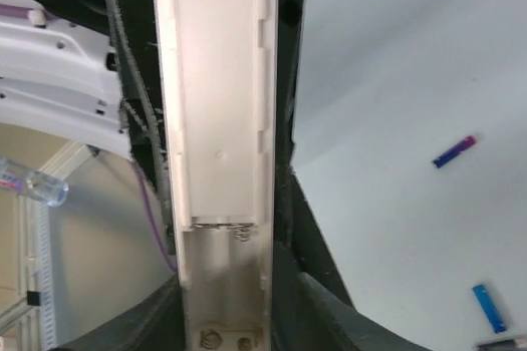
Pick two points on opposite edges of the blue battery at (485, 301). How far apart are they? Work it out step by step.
True size ≈ 4.3 cm
Edge pixels: (477, 285), (501, 331)
Size in the image = √((501 - 477)² + (331 - 285)²) = 52 px
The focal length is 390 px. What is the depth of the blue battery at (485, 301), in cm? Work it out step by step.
Depth = focal length · true size / size in the image = 390 · 4.3 / 52 = 32.2 cm
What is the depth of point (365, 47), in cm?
49.0
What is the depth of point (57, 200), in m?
0.784
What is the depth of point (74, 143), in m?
0.820
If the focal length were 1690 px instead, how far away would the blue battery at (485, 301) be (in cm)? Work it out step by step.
Depth = focal length · true size / size in the image = 1690 · 4.3 / 52 = 139.8 cm
